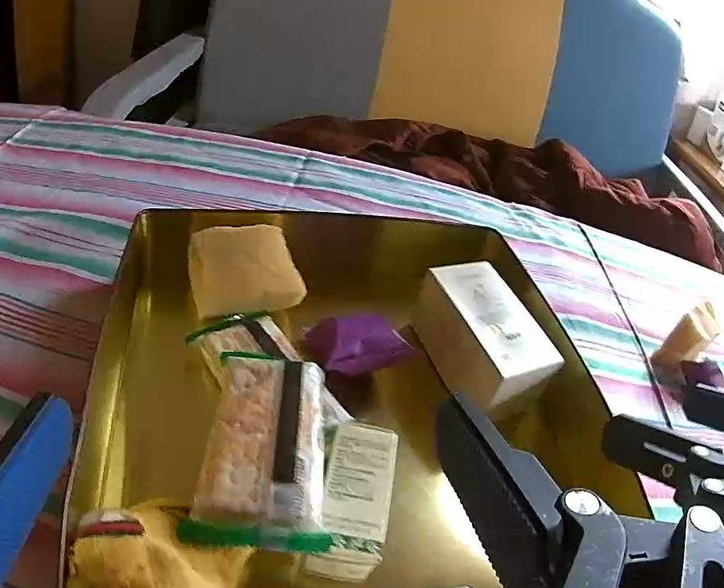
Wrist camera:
Input: the depth at point (x=258, y=429)? Reply in plain English.
Output: I'd estimate 21.0 cm.
Input: Point (x=129, y=513) and point (x=482, y=48): distance? Reply in plain English.
Output: Roughly 103.0 cm in a straight line.
Input: Point (x=646, y=152) — depth? Reply in plain English.
Output: Looks like 102.9 cm.
Input: Tell me how far into the scene point (x=482, y=48) sits, measured from the camera. Reply in plain English.
Output: Around 92.7 cm.
Input: Distance from camera to point (x=356, y=581): does it exceed 50 cm?
Output: No
Input: Say whether point (x=129, y=513) is located less than 12 cm from the camera that shot this.
Output: No
